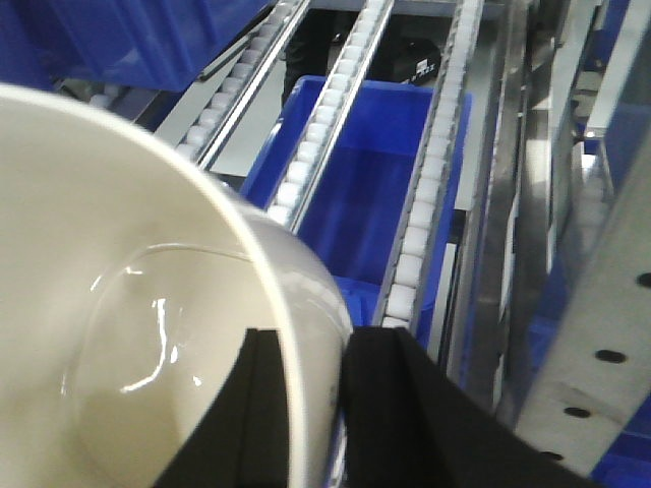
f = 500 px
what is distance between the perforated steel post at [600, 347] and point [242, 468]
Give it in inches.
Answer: 9.1 inches
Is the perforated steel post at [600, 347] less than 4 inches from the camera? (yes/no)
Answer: no
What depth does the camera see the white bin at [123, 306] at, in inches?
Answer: 6.6 inches
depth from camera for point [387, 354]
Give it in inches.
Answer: 4.1 inches
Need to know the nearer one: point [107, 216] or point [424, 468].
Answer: point [424, 468]
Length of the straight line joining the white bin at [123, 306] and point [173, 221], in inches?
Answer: 1.5 inches
